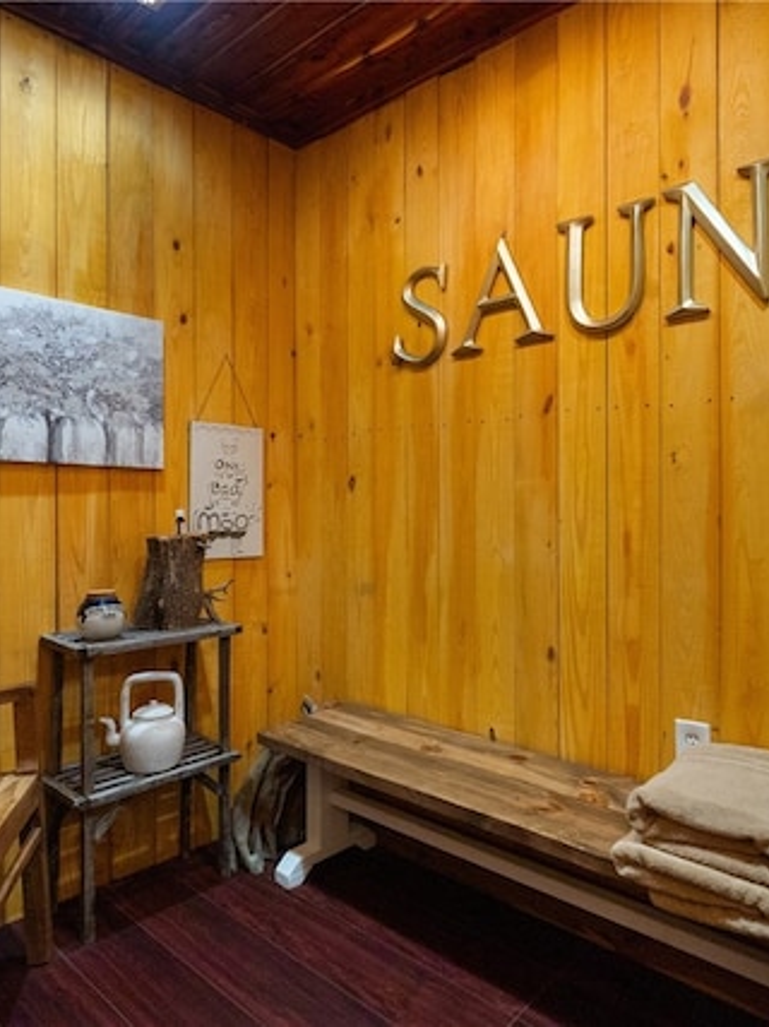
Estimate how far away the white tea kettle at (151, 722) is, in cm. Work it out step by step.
Edges: (145, 670), (145, 775)
Actual size ≈ 29.6 cm
Size in pixels = 775 − 670 = 105 px
Focal length ≈ 630 px
Depth = focal length × actual size / size in pixels = 630 × 29.6 / 105 = 177.6 cm
